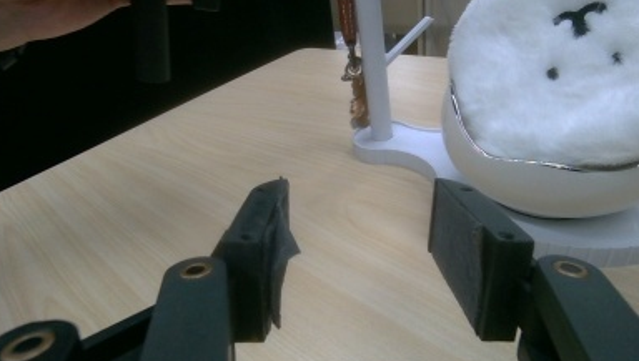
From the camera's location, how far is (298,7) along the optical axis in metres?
1.38

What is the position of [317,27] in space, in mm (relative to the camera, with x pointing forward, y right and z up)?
(1424, -9, 602)

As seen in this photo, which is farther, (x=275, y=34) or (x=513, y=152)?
(x=275, y=34)

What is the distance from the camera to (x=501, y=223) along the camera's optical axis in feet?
0.25

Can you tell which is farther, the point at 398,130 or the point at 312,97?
the point at 312,97

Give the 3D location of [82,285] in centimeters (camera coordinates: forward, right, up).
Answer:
(27.2, -17.7, -7.8)

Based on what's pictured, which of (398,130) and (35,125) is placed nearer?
(398,130)

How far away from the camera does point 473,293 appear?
0.08 metres

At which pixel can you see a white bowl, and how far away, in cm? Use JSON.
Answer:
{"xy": [549, 190], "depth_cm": 18.2}

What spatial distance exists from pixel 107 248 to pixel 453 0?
1.70m

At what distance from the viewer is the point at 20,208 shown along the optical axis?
0.38m

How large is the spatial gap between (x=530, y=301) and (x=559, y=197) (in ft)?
0.47

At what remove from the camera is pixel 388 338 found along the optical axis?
194 millimetres

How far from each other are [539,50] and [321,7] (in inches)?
52.66

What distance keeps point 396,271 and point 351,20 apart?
203 mm

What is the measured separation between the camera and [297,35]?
1.44m

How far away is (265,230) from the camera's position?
0.251ft

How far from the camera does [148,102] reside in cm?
102.0
